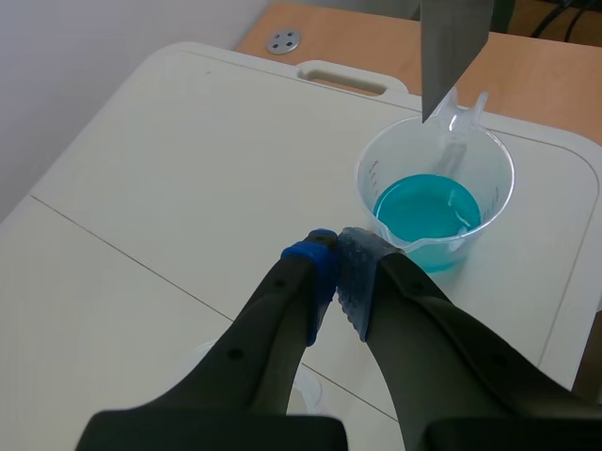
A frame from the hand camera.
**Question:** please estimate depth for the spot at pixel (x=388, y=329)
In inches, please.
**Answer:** 3.2 inches

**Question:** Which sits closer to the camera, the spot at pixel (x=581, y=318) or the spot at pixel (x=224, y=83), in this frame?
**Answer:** the spot at pixel (x=581, y=318)

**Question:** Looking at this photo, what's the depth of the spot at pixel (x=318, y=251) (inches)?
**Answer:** 3.7 inches

